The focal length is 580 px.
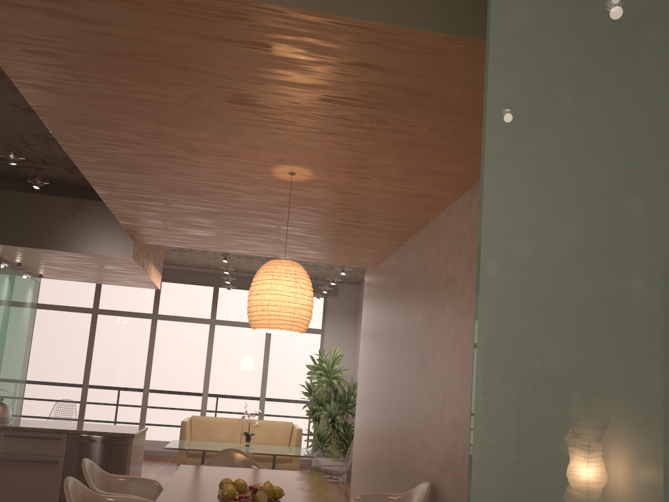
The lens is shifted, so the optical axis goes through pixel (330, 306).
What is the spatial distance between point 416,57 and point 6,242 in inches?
201

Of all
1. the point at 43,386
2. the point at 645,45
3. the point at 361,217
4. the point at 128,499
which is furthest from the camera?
the point at 43,386

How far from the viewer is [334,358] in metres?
9.09

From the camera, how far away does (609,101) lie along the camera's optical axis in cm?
102

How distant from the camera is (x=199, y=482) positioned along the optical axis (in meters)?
3.51

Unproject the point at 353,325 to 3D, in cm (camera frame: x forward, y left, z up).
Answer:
(1084, -43, -35)

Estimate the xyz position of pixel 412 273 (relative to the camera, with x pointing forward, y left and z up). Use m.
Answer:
(4.90, -0.70, 0.28)

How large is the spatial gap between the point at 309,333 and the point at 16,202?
5758mm

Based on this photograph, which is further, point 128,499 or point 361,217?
point 361,217

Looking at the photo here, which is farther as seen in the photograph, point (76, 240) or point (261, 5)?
point (76, 240)

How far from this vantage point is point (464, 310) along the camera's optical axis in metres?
3.66

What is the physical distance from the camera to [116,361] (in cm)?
1011

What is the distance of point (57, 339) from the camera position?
9996 mm

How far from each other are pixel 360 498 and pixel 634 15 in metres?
3.66

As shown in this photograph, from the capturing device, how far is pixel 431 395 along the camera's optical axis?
412 centimetres

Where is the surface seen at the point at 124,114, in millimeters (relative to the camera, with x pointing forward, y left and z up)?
(3054, 1090, 1022)

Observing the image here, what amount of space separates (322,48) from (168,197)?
2.44 meters

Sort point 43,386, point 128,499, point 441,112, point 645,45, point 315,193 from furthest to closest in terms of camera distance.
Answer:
point 43,386 > point 315,193 > point 128,499 > point 441,112 > point 645,45

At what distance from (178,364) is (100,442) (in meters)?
5.22

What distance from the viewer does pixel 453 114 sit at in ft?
9.12

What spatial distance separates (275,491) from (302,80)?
6.92 feet

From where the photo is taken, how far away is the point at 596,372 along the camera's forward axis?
954mm

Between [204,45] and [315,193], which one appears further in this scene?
[315,193]
